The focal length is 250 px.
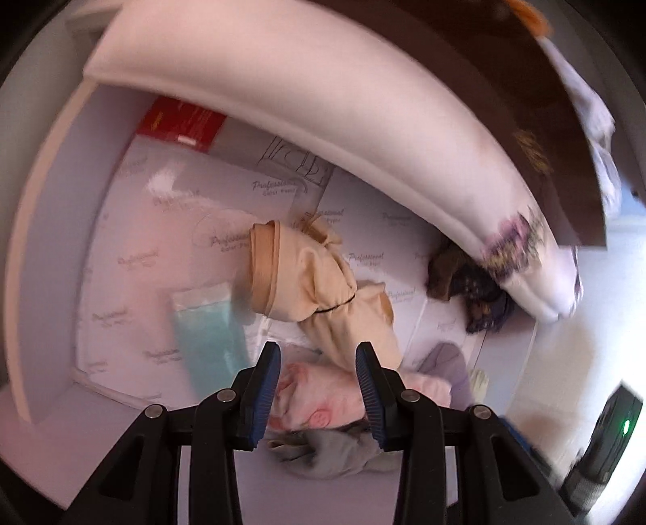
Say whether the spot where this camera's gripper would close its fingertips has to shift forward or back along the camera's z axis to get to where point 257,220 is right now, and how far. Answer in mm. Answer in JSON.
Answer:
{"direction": "forward", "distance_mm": 50}

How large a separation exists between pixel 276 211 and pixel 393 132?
11.0 centimetres

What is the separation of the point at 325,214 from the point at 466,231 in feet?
0.37

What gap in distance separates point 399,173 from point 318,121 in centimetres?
5.0

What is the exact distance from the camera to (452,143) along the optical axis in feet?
0.37

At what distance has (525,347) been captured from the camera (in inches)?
10.73

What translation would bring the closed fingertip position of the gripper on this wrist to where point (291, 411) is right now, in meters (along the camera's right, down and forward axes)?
(-0.019, 0.060, 0.027)

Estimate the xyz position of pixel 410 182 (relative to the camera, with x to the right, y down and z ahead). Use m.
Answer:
(0.051, -0.053, 0.124)

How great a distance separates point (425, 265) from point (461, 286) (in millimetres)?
48

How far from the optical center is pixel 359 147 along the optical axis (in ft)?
0.36

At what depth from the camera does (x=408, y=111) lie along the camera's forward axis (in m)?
0.10

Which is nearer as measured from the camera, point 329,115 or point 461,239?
point 329,115

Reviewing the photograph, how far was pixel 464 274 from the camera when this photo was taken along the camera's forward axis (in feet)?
0.77

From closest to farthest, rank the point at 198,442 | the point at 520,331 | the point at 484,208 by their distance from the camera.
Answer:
the point at 198,442 < the point at 484,208 < the point at 520,331

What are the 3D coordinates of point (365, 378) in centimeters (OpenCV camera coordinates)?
(1.9, 4.1, 9.5)

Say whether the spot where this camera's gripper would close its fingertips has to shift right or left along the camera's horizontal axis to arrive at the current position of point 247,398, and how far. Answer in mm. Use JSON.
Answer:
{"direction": "left", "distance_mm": 24}

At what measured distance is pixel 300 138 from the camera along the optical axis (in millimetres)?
110

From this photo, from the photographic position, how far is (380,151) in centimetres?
11.0

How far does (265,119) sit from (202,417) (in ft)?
0.42

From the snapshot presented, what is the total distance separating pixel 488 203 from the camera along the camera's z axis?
0.13 metres

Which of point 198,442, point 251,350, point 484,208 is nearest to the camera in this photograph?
point 198,442

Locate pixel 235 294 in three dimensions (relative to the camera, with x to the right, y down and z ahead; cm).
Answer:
(-6.3, 1.3, 18.0)

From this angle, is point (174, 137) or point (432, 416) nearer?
point (432, 416)

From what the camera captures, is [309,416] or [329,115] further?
[309,416]

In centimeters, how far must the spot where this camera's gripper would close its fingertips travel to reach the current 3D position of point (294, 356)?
8.4

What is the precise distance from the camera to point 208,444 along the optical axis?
0.171ft

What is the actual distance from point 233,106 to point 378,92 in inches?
2.74
